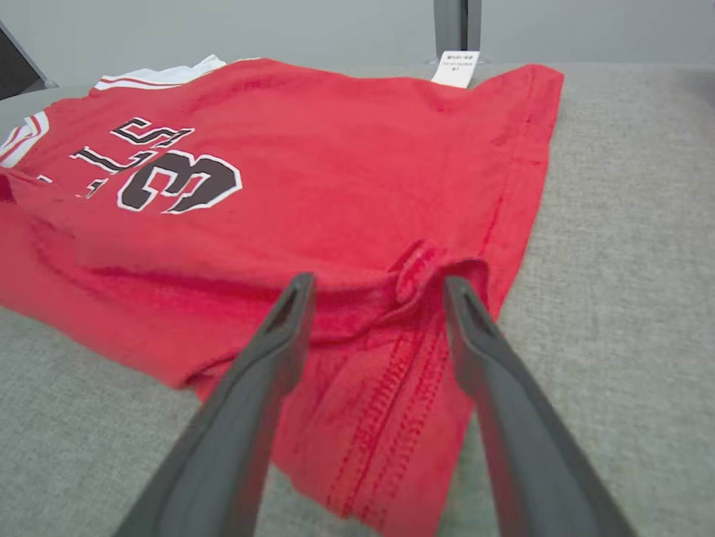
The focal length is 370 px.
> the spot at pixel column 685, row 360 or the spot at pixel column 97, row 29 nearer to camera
The spot at pixel column 685, row 360 is closer to the camera.
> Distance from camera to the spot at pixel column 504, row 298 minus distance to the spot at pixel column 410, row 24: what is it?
Estimated -15 inches.
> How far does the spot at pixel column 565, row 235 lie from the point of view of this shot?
Close to 6 inches.
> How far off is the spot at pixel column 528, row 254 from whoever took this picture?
I'd say 5 inches.
